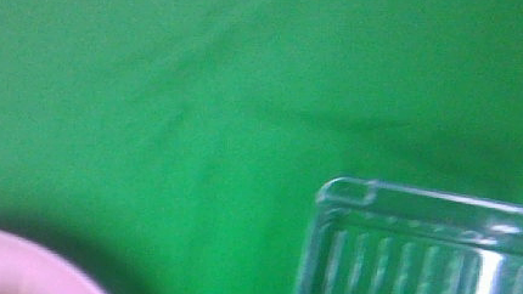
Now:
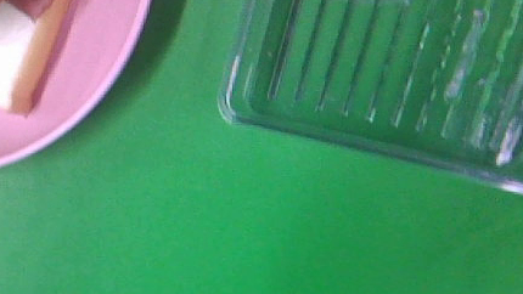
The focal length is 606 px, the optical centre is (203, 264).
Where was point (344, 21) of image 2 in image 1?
out of view
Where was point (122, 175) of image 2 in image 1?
out of view
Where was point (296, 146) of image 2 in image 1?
out of view
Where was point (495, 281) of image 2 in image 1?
out of view
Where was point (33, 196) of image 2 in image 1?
out of view
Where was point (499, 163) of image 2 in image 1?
out of view
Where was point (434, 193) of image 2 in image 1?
out of view
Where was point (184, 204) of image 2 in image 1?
out of view
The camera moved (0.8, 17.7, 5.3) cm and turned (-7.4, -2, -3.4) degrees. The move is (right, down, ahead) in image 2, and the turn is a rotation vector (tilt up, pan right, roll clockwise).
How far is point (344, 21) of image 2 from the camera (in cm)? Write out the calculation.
In image 1: out of view, so can't triangulate
Depth by eye ≈ 26.0 cm
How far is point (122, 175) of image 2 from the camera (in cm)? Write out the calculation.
In image 1: out of view, so can't triangulate
Depth by eye ≈ 28.7 cm
